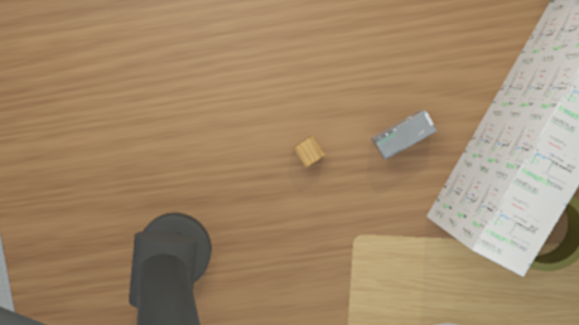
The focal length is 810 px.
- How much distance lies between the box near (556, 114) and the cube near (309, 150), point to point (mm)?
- around 288 millimetres
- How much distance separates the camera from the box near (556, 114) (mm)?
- around 785 millimetres
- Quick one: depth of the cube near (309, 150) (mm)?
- around 968 millimetres
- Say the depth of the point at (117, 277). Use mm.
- around 1000 millimetres
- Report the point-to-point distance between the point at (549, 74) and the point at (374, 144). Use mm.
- around 222 millimetres
